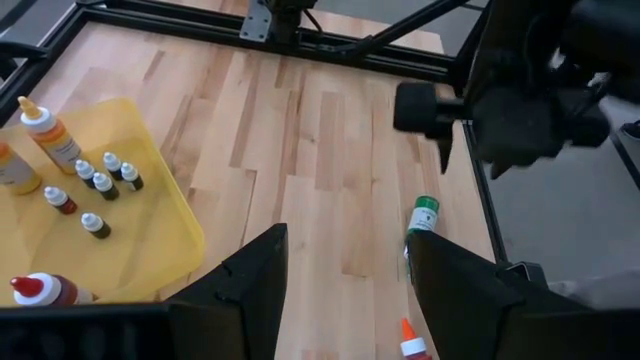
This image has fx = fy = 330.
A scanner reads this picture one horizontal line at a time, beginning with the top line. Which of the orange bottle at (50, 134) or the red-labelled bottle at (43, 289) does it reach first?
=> the orange bottle
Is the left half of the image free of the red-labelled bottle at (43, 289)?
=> no
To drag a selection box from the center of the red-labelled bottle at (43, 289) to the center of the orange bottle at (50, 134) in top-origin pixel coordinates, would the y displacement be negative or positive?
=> negative
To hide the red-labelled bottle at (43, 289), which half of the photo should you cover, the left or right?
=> left
